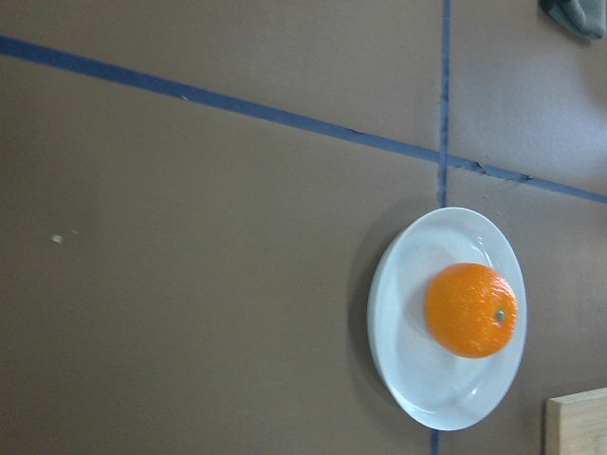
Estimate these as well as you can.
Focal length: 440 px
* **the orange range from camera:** 36.1 cm
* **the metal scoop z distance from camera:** not visible
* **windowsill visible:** no
